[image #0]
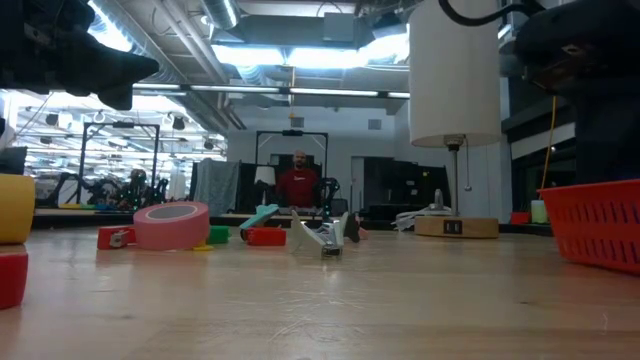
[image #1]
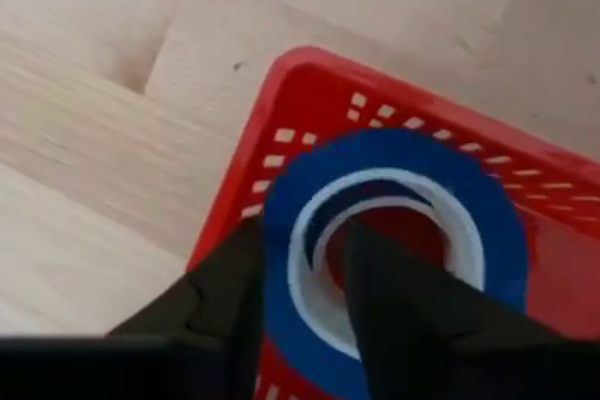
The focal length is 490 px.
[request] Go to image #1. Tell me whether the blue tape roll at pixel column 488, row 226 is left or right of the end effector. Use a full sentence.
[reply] To reach the blue tape roll at pixel column 488, row 226, the hand has to go right.
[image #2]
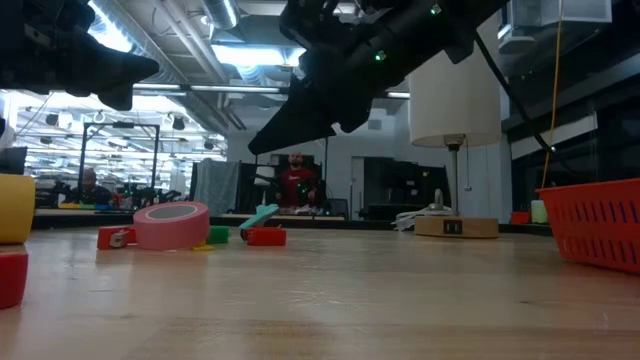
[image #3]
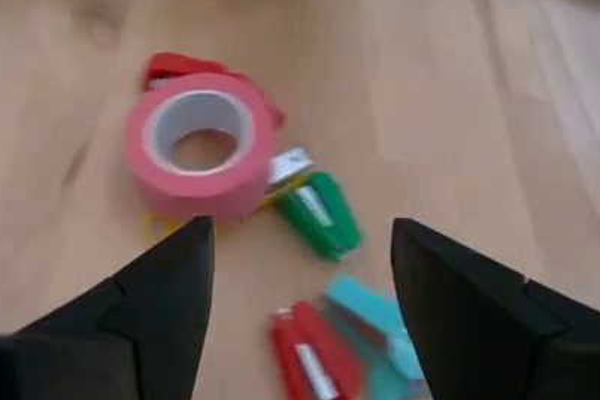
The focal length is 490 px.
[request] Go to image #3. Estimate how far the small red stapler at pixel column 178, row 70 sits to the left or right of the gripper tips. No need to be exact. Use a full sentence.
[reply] The TCP must translate sideways to align with the small red stapler at pixel column 178, row 70, by 50 millimetres to the left.
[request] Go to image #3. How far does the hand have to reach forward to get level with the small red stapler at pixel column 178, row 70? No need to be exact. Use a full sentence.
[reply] For the fingertips to be even with the small red stapler at pixel column 178, row 70, the arm must advance 129 millimetres.
